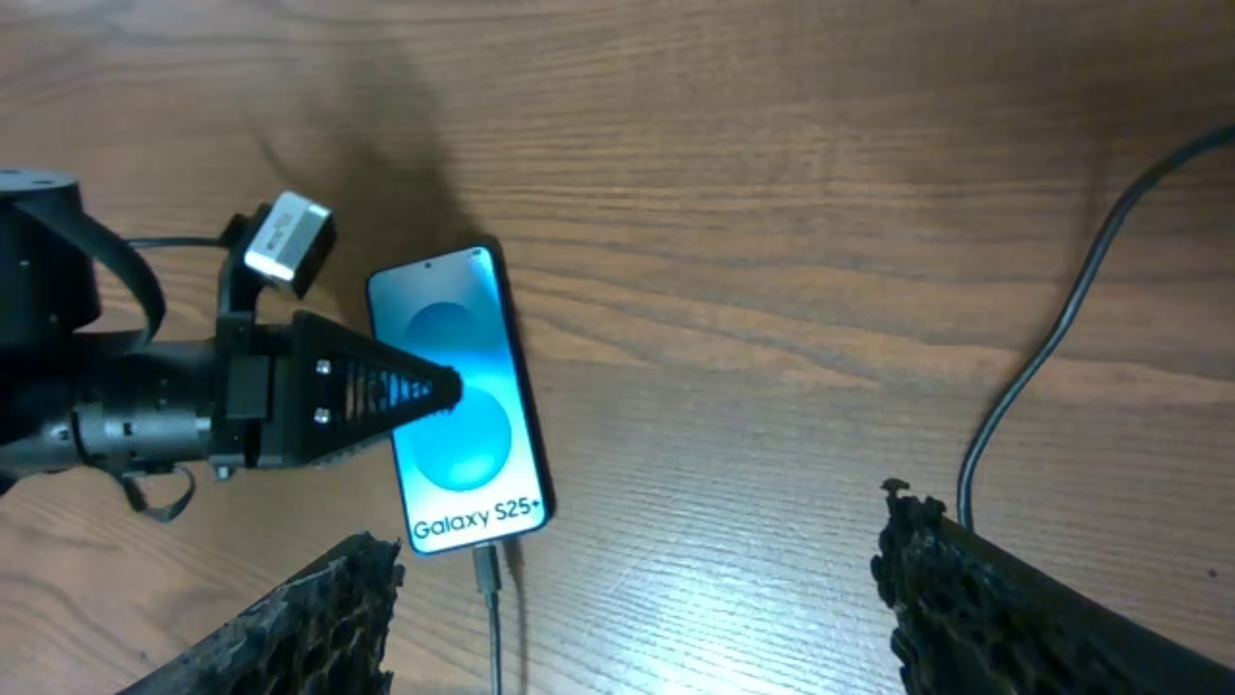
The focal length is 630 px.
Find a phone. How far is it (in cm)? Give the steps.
Pixel: (469, 450)
Endpoints: (427, 259), (486, 539)
Size in the image = √((486 - 427)² + (539 - 259)²) = 286 px
Physical size ≈ 15.8 cm
Depth = focal length · physical size / size in the image = 630 · 15.8 / 286 = 34.8 cm
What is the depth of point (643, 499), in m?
0.31
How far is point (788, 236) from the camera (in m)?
0.29
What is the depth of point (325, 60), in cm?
42.0
